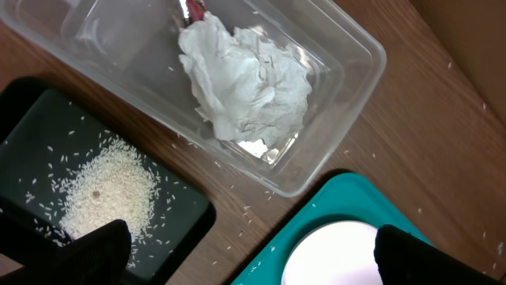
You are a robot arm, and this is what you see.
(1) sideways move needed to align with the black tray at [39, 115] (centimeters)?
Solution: Should be 25.9 centimeters left.
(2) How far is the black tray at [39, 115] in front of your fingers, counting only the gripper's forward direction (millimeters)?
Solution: It's 220 millimeters.
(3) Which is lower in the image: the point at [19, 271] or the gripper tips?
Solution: In the image, the point at [19, 271] appears lower than the gripper tips.
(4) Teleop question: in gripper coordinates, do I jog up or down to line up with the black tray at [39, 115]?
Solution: It's down.
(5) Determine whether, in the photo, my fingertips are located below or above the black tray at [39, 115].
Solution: In the photo, the fingertips are below the black tray at [39, 115].
